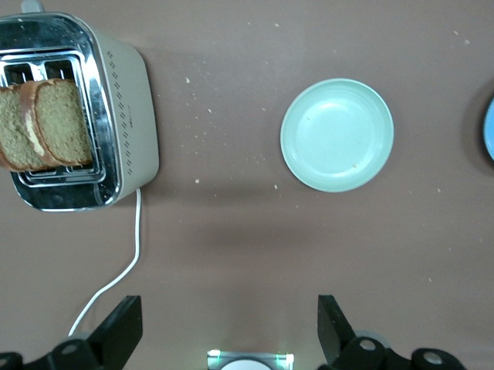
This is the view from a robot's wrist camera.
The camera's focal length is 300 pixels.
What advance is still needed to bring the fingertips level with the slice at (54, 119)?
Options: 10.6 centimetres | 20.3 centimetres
20.3 centimetres
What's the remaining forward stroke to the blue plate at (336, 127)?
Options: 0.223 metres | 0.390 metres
0.390 metres
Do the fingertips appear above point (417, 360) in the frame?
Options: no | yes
yes
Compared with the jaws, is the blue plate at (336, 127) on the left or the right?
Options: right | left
right
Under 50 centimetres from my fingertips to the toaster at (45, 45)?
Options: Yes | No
Yes
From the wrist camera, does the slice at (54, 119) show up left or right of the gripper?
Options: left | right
left
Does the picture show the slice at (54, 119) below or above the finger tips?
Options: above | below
above
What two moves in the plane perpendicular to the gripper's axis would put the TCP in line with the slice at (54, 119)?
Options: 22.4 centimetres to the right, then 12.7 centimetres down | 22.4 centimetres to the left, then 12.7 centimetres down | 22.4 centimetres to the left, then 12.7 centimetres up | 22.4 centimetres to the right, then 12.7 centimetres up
22.4 centimetres to the left, then 12.7 centimetres up
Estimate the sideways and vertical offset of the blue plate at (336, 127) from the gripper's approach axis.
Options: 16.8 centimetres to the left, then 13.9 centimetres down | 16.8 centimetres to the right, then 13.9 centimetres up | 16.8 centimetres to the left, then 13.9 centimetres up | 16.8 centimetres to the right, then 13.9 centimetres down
16.8 centimetres to the right, then 13.9 centimetres up
